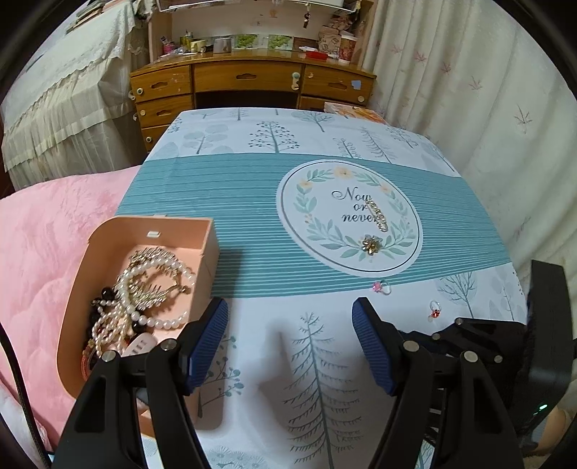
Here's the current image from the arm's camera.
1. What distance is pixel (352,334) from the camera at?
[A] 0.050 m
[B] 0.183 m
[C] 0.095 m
[B]
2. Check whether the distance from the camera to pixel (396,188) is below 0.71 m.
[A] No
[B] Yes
[B]
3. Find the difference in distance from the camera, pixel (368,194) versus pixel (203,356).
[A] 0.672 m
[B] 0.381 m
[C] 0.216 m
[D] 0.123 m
[C]
